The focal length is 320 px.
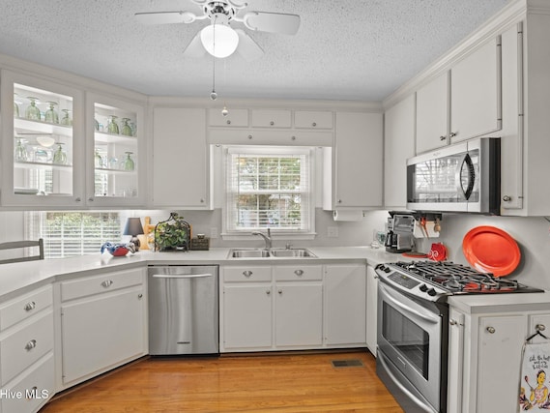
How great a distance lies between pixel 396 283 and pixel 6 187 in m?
2.76

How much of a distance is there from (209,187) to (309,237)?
122 cm

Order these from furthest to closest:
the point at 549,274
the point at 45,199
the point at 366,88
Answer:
the point at 366,88 → the point at 45,199 → the point at 549,274

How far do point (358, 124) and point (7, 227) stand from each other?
3666 mm

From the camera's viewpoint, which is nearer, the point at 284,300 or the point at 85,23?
the point at 85,23

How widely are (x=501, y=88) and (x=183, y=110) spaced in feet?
8.21

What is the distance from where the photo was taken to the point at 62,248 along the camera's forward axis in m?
3.24

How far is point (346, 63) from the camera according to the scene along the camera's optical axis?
236 centimetres

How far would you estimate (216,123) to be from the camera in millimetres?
3090

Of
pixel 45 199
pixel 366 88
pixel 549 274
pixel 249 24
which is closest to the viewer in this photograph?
pixel 249 24

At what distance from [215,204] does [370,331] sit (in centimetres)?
195

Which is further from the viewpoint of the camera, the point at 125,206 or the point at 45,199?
the point at 125,206

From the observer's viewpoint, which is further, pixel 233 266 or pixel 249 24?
pixel 233 266

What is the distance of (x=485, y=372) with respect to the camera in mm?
1609

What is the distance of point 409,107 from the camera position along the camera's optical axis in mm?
2743

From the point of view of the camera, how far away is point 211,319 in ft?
9.02

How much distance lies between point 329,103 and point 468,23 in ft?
4.71

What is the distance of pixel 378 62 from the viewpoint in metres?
2.36

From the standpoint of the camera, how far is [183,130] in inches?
121

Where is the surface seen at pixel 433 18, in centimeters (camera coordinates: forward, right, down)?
(182, 89, -106)

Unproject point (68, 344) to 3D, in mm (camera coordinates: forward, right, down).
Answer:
(2224, -1455, 971)

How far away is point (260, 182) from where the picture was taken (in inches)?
139

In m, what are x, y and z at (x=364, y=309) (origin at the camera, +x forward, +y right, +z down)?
(2.86, 0.80, 0.91)
